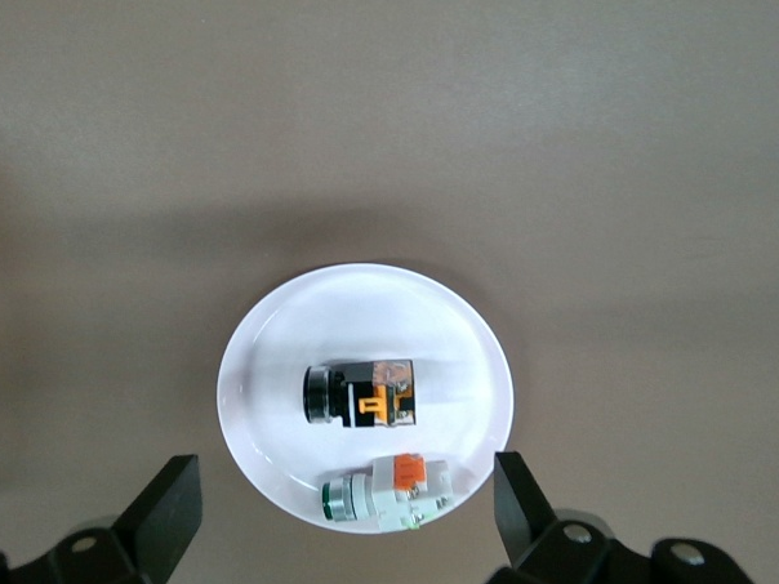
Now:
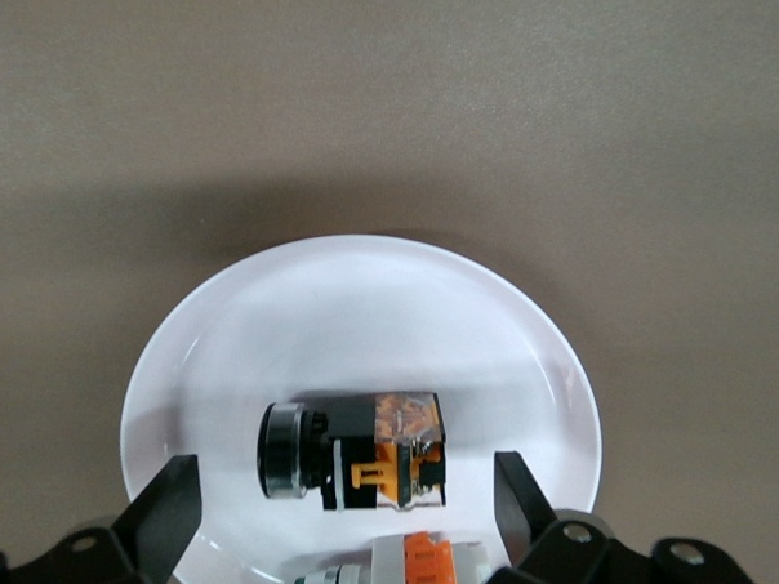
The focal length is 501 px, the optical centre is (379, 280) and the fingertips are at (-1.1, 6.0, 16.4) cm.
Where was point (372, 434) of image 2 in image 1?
[371, 380]
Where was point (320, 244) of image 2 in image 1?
[339, 269]
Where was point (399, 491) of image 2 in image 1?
[387, 415]
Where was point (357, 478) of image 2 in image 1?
[363, 407]
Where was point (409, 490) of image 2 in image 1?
[393, 415]
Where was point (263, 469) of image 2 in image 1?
[307, 404]
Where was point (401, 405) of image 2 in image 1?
[390, 366]
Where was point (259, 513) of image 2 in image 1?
[303, 434]
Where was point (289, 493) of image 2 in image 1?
[322, 419]
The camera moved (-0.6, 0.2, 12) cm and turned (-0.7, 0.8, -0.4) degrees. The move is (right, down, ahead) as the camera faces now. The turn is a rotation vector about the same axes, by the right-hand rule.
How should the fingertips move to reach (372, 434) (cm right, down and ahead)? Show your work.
Same point in image 1: (371, 380)
Lens distortion: small
Corrected for the turn = (371, 380) rotated by (0.7, -0.8, 0.4) degrees = (363, 374)
Shift in y = 374 − 434 = -60 px
Pixels from centre = 374 − 280 = 94 px
Depth = (focal length × move down − pixels from centre × move ahead) ÷ shift = (501 × 0.2 − 94 × 12) ÷ (-60) = (100.2 − 1128) ÷ (-60) = -1027.8 ÷ (-60) = 17.1 cm
Right of the camera = (x − centre x) × depth ÷ focal length = (372 − 379) × 17.1 ÷ 501 = -0.2 cm
Down from the camera = (y − centre y) × depth ÷ focal length = (434 − 280) × 17.1 ÷ 501 = 5.3 cm
From the fingertips = (right, down, depth) − fingertips = (-0.2, 5.3, 17.1) − (-1.1, 6.0, 16.4) = (0.9, -0.7, 0.7) cm
Would the fingertips close on that exact spot? maybe
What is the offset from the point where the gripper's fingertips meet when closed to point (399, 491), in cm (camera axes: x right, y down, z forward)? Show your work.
Same point in image 1: (387, 415)
Lens distortion: small
Corrected for the turn = (387, 415) rotated by (0.7, -0.8, 0.4) degrees = (379, 408)
Shift in y = 408 − 491 = -83 px
Pixels from centre = 408 − 280 = 128 px
Depth = (focal length × move down − pixels from centre × move ahead) ÷ shift = (501 × 0.2 − 128 × 12) ÷ (-83) = (100.2 − 1536) ÷ (-83) = -1435.8 ÷ (-83) = 17.3 cm
Right of the camera = (x − centre x) × depth ÷ focal length = (399 − 379) × 17.3 ÷ 501 = 0.7 cm
Down from the camera = (y − centre y) × depth ÷ focal length = (491 − 280) × 17.3 ÷ 501 = 7.3 cm
From the fingertips = (right, down, depth) − fingertips = (0.7, 7.3, 17.3) − (-1.1, 6.0, 16.4) = (1.8, 1.3, 0.9) cm
Would the fingertips close on that exact spot? maybe
